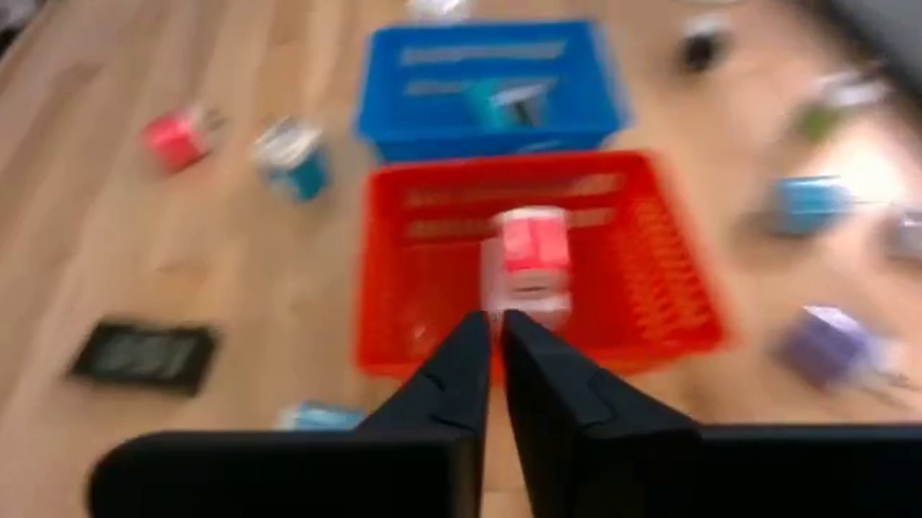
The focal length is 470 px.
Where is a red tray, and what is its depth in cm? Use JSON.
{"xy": [644, 318], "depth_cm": 24.3}
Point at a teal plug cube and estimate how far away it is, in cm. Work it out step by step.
Location: (811, 199)
Edge pixels: (809, 177), (812, 233)
Size in pixels = √((812 − 809)² + (233 − 177)²) = 56 px
Real size ≈ 3.2 cm
Depth = focal length × real size ÷ size in pixels = 470 × 3.2 ÷ 56 = 26.9 cm
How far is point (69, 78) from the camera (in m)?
0.395
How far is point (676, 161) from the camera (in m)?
0.321
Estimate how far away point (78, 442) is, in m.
0.227
